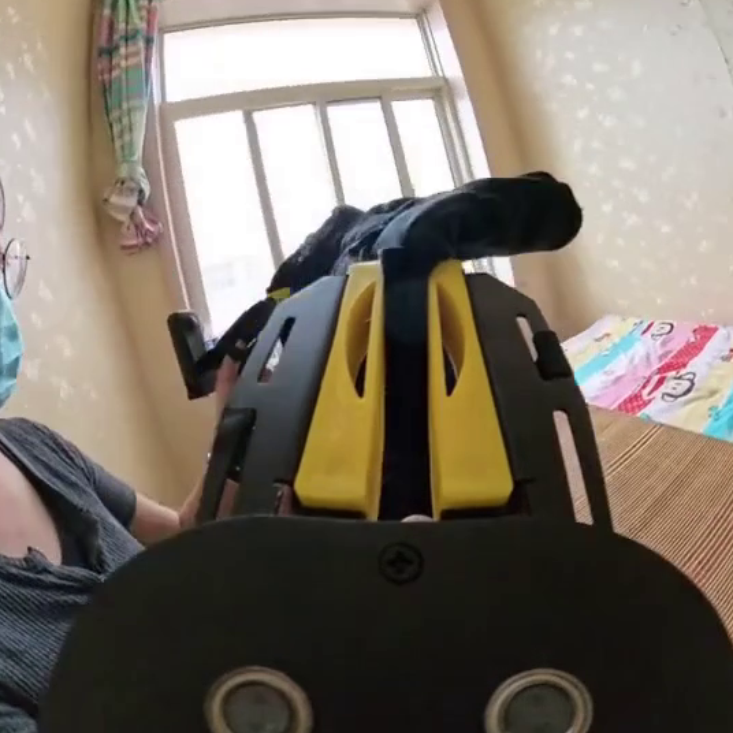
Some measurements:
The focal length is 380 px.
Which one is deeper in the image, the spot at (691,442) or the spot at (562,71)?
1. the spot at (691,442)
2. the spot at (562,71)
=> 2
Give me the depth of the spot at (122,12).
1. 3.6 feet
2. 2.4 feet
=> 1
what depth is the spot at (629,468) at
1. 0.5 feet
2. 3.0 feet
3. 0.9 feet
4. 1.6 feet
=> 2
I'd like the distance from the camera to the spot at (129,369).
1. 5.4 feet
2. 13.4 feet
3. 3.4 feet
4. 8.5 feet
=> 1
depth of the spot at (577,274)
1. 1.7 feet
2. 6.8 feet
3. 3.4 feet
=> 2
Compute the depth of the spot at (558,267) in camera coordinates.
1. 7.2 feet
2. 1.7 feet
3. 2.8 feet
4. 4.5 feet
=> 1
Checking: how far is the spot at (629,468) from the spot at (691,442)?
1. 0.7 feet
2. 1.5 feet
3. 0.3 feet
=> 1
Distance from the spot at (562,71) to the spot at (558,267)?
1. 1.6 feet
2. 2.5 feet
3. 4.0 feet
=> 3
